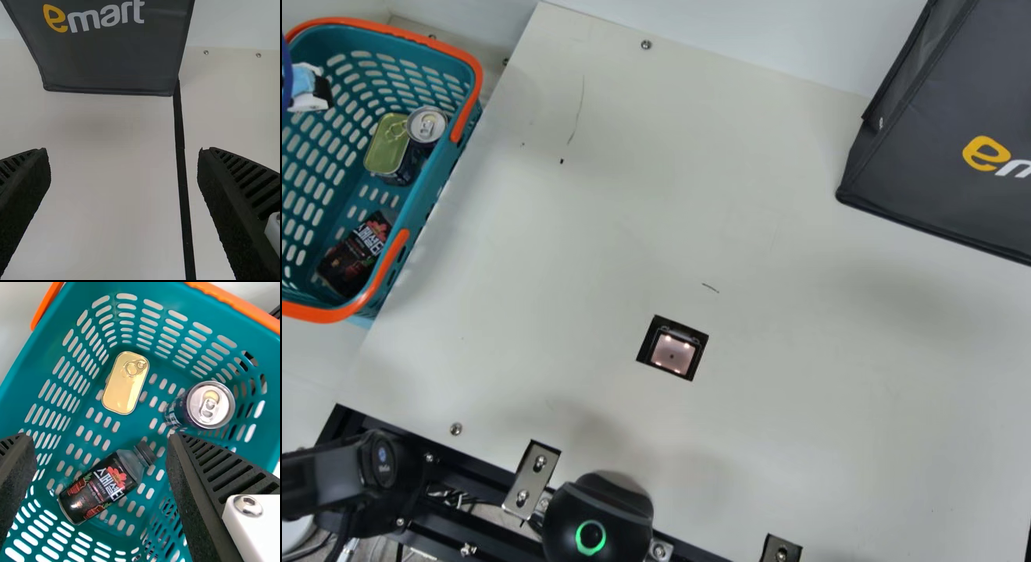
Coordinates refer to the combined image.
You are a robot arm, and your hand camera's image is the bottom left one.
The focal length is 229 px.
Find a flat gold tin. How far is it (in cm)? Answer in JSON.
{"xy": [126, 382], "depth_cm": 36.6}
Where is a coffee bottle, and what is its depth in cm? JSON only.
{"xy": [101, 486], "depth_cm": 33.7}
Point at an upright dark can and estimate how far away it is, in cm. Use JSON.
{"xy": [209, 406], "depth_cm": 25.7}
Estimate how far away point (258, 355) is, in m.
0.259
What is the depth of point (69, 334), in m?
0.266
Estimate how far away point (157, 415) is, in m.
0.409
